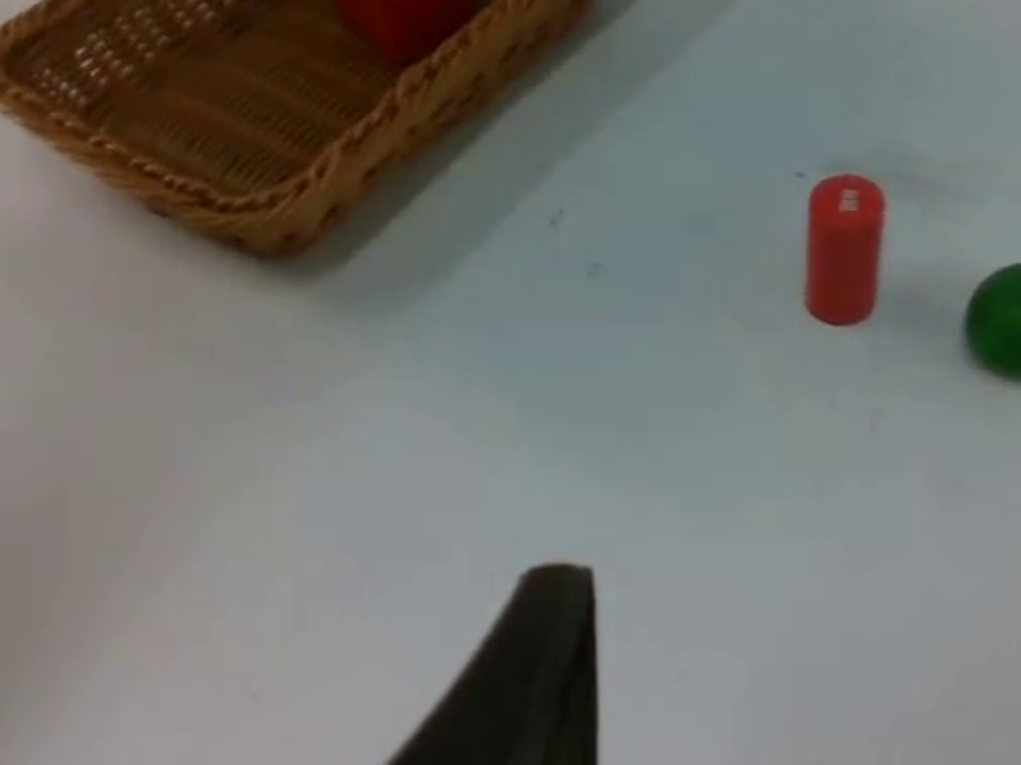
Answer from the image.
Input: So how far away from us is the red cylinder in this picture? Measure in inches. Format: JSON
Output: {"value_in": 18.2}
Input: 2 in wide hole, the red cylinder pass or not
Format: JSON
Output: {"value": true}
